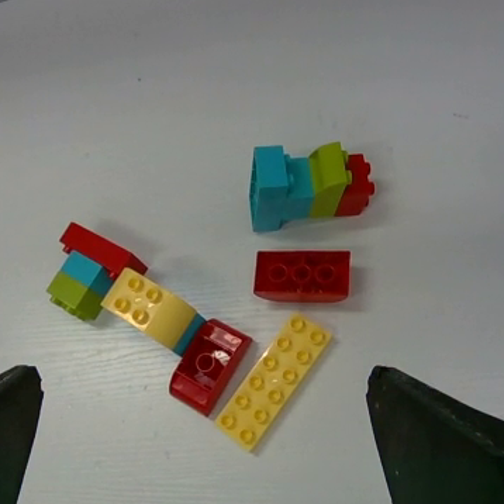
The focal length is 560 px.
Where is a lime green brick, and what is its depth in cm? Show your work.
Pixel: (332, 176)
Edge pixels: (329, 144), (331, 216)
Span in pixels = sqrt((331 - 329)**2 + (216 - 144)**2) = 72 px
Actual span ~ 5.0 cm
Depth = focal length * actual span / span in pixels = 560 * 5.0 / 72 = 38.9 cm
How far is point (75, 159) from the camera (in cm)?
48.7
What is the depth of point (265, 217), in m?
0.390
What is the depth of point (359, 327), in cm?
37.0
